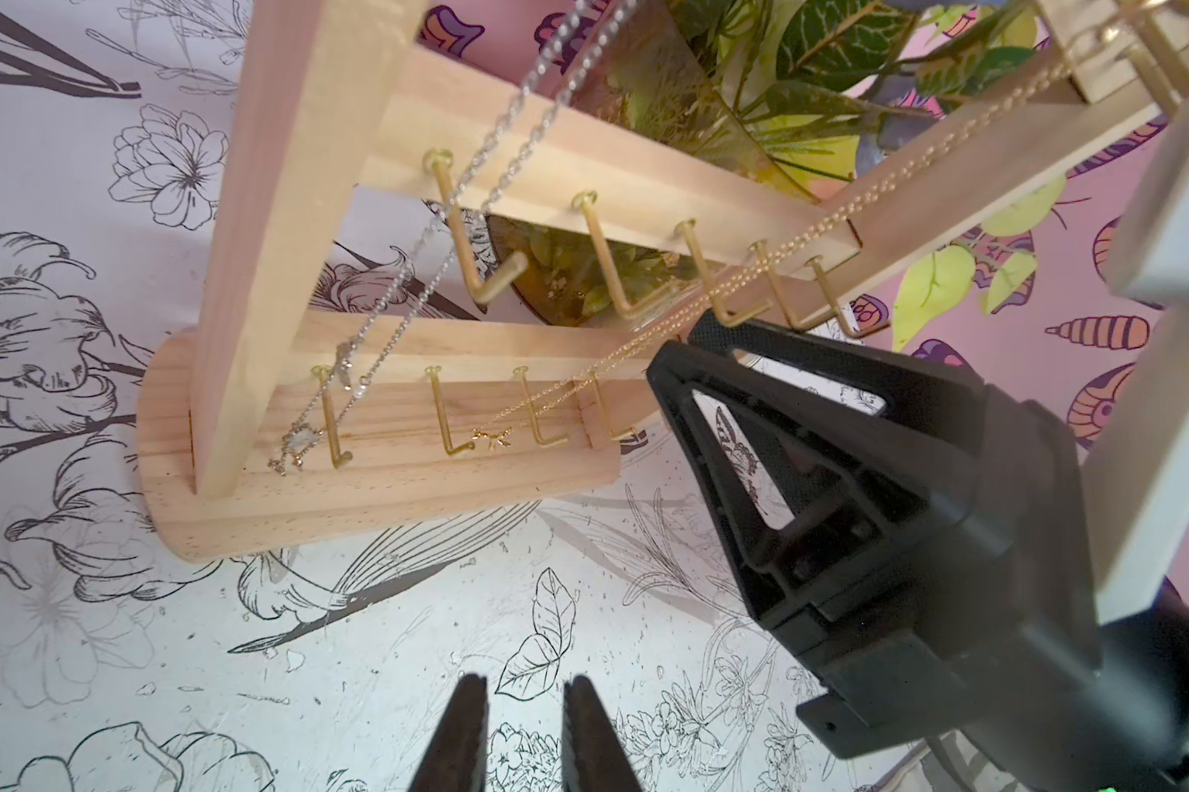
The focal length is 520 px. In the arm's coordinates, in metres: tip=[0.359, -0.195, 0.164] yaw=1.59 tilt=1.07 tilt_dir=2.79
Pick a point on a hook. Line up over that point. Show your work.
Hook: pixel (438, 158)
Going straight down, the gripper lands at: (530, 704)
Gap right in the image ≈ -0.036 m
Gap up in the image ≈ 0.088 m
Image right, in the arm's axes = (cos(yaw), sin(yaw)) = (cos(1.59), sin(1.59)) = (-0.019, 1.000)
Image up, in the arm's axes = (-sin(yaw), cos(yaw)) = (-1.000, -0.019)
Move = gap right * image right + gap up * image up = -0.036 * (-0.019, 1.000) + 0.088 * (-1.000, -0.019) = (-0.087, -0.038) m
Target = tip + move = (0.359, -0.195) + (-0.087, -0.038) = (0.272, -0.233) m
Length of the move = sqrt((-0.087)^2 + (-0.038)^2) = 0.095 m
Lined up to begin with (within 0.02 m)? 0.095 >= 0.02, so no
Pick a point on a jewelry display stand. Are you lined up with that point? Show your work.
Jewelry display stand: pixel (361, 110)
Going straight down, the gripper lands at: (530, 704)
Gap right in the image ≈ -0.054 m
Gap up in the image ≈ 0.070 m
Image right, in the arm's axes = (cos(yaw), sin(yaw)) = (cos(1.59), sin(1.59)) = (-0.019, 1.000)
Image up, in the arm's axes = (-sin(yaw), cos(yaw)) = (-1.000, -0.019)
Move = gap right * image right + gap up * image up = -0.054 * (-0.019, 1.000) + 0.070 * (-1.000, -0.019) = (-0.069, -0.055) m
Target = tip + move = (0.359, -0.195) + (-0.069, -0.055) = (0.290, -0.250) m
Length of the move = sqrt((-0.069)^2 + (-0.055)^2) = 0.088 m
Lined up (within 0.02 m)? 0.088 >= 0.02, so no
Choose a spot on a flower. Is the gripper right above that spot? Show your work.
Flower: pixel (169, 152)
Going straight down, the gripper lands at: (530, 704)
Gap right in the image ≈ -0.111 m
Gap up in the image ≈ 0.219 m
Image right, in the arm's axes = (cos(yaw), sin(yaw)) = (cos(1.59), sin(1.59)) = (-0.019, 1.000)
Image up, in the arm's axes = (-sin(yaw), cos(yaw)) = (-1.000, -0.019)
Move = gap right * image right + gap up * image up = -0.111 * (-0.019, 1.000) + 0.219 * (-1.000, -0.019) = (-0.217, -0.115) m
Target = tip + move = (0.359, -0.195) + (-0.217, -0.115) = (0.142, -0.310) m
Length of the move = sqrt((-0.217)^2 + (-0.115)^2) = 0.246 m
Lined up (within 0.02 m)? 0.246 >= 0.02, so no
